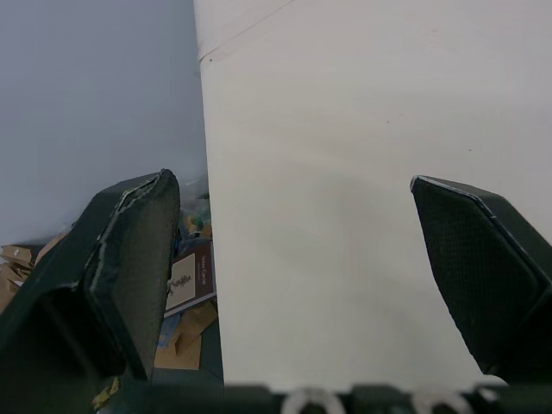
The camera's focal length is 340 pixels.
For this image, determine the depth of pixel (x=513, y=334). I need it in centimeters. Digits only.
6.1
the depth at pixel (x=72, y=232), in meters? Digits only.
0.061
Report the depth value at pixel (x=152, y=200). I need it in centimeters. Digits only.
7.6
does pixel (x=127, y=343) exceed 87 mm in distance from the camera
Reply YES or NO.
NO
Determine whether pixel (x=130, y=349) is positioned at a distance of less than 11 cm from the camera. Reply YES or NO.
YES
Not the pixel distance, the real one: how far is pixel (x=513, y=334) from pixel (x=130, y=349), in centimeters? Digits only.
7.1
